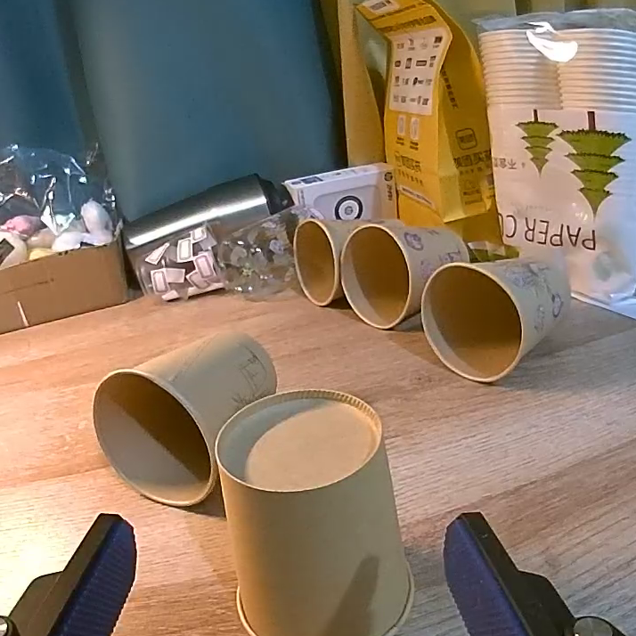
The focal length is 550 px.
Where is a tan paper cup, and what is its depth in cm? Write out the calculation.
Pixel: (324, 577)
Endpoints: (231, 543), (396, 510)
Size in the image = sqrt((396 - 231)^2 + (543 - 510)^2) = 168 px
Actual size ≈ 5.2 cm
Depth = focal length * actual size / size in the image = 550 * 5.2 / 168 = 17.0 cm
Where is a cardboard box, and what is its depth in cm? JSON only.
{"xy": [53, 288], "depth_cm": 49.6}
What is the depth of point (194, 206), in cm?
52.8
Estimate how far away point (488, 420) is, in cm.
28.2
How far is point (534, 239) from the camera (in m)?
0.396
